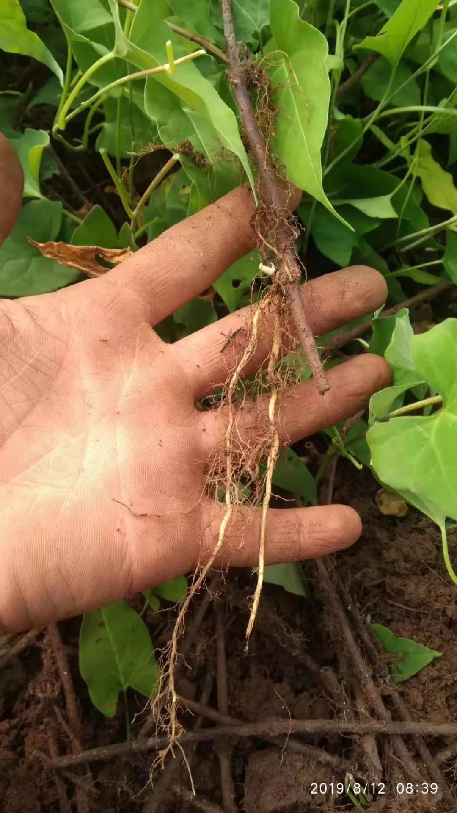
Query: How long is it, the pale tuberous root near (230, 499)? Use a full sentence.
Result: Based on the photo, the length of the pale tuberous root near (230, 499) is estimated at 196 mm.
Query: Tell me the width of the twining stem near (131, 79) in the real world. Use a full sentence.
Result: The width of the twining stem near (131, 79) is 3 mm.
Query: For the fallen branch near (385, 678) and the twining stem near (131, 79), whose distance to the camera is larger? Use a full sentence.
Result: Checking the fallen branch near (385, 678) against the twining stem near (131, 79), the farther from the camera turns out to be the fallen branch.
